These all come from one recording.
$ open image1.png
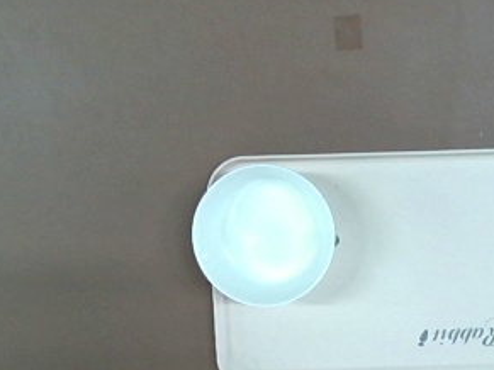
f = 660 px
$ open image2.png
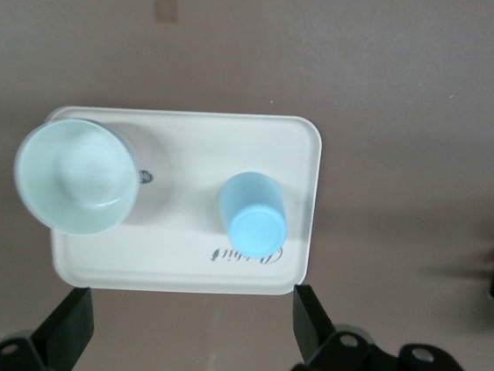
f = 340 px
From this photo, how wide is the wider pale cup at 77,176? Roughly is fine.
approximately 12 centimetres
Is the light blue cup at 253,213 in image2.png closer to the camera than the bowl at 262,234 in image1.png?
yes
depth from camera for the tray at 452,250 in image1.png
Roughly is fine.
approximately 60 centimetres
